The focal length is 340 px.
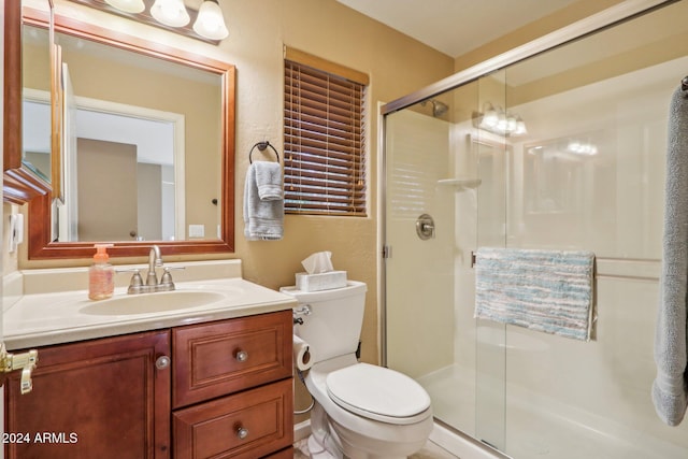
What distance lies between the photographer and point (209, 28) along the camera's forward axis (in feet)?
4.62

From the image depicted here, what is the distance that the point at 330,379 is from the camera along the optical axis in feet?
4.64

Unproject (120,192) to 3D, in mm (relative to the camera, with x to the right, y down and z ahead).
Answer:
(-865, -142, 1313)

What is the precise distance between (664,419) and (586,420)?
42.5 inches

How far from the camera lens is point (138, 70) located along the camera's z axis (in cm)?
134

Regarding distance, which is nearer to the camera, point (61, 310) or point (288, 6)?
point (61, 310)

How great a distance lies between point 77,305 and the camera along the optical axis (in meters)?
1.02

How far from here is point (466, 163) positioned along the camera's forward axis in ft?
6.33

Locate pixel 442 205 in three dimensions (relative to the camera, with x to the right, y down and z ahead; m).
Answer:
(0.59, -0.14, 2.02)

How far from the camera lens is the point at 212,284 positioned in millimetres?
1374

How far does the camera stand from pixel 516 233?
1.74 metres

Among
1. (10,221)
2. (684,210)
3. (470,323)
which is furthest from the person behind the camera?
(470,323)

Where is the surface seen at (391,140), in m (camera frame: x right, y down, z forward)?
(0.29, -0.54, 2.05)

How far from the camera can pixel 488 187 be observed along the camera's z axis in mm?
1854

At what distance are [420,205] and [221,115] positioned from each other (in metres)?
1.20

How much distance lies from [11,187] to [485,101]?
1.91 meters

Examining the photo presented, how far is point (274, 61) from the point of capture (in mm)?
1662

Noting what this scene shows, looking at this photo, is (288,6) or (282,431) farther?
(288,6)

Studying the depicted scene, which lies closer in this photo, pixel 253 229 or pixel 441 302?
pixel 253 229

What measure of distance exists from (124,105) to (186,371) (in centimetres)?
104

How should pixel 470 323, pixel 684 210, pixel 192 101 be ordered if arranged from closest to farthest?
pixel 684 210, pixel 192 101, pixel 470 323

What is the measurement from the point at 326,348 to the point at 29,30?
1.48 m

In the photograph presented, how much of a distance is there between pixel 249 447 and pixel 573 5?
264 cm
